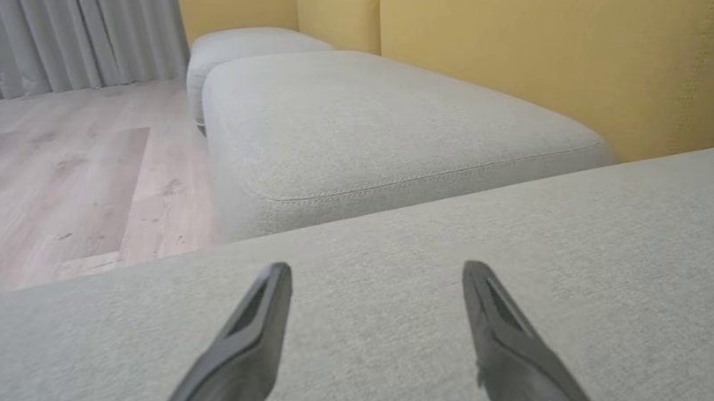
Comparing the spot at <434, 123> and the spot at <70, 97>, the smaller distance from the camera belongs to the spot at <434, 123>.
As far as I can tell, the spot at <224, 44> is 188 cm from the camera.
The spot at <195, 322> appears at a camera distance of 23 cm.
Between the spot at <437, 393> and the spot at <227, 167>, the object deeper in the scene is the spot at <227, 167>.
From the lens, the spot at <316, 178> is about 51 cm away.
